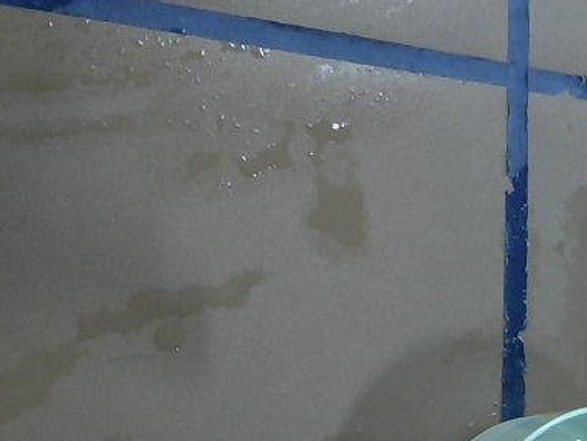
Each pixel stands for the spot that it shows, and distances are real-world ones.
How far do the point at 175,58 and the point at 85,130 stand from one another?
0.04m

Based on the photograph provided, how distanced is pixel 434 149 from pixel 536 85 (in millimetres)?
54

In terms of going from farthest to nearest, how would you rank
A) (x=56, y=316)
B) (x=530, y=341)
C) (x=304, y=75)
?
(x=530, y=341) > (x=304, y=75) > (x=56, y=316)

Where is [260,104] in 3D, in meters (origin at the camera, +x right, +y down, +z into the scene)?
(-0.011, -0.040, 0.248)

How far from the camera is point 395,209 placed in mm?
261

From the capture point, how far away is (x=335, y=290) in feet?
0.82

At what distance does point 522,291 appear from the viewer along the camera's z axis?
27.5 centimetres

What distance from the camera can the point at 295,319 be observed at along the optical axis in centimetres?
24.5

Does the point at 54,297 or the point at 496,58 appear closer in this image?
the point at 54,297

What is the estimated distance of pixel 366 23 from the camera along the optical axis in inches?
10.38

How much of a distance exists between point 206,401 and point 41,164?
0.299 ft

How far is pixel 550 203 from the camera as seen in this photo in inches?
11.15

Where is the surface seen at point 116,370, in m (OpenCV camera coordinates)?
(-0.055, 0.047, 0.225)

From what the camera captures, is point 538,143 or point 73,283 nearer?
point 73,283

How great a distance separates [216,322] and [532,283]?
12.5cm

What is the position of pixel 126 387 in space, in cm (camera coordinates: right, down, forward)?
(-5.2, 5.2, 22.5)

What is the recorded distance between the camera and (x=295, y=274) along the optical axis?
0.25m

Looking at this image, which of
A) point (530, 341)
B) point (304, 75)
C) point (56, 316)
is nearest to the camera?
point (56, 316)

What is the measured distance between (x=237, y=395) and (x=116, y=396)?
0.127 feet

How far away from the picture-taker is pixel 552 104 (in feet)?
0.94

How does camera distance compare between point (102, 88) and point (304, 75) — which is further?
point (304, 75)

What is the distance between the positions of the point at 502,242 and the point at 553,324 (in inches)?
1.53

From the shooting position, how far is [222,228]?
0.787 ft
